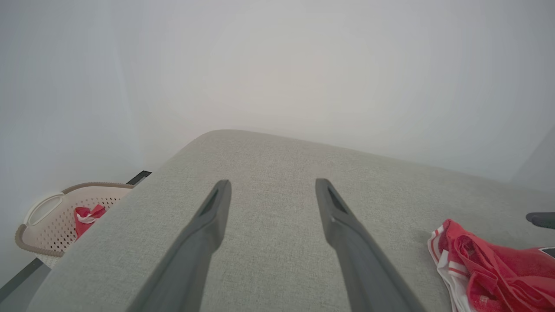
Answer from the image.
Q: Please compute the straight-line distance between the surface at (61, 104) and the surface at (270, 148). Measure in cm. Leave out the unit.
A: 56.2
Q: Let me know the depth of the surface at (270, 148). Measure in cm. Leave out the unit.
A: 43.8
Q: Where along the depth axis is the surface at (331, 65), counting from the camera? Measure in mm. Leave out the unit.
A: 523
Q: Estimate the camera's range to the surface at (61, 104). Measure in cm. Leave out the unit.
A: 52.4
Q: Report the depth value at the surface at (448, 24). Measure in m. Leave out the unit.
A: 0.440
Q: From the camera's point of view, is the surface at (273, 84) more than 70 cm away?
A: no
